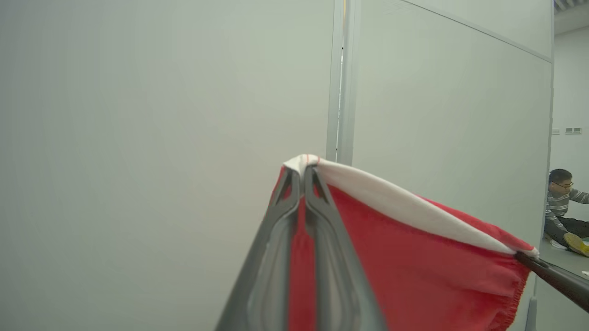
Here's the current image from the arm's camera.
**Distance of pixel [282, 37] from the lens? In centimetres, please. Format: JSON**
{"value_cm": 47.0}

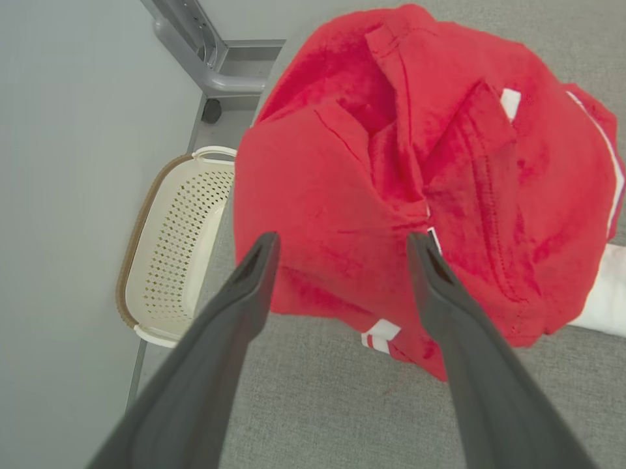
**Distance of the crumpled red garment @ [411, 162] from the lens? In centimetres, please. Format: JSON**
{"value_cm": 12.1}

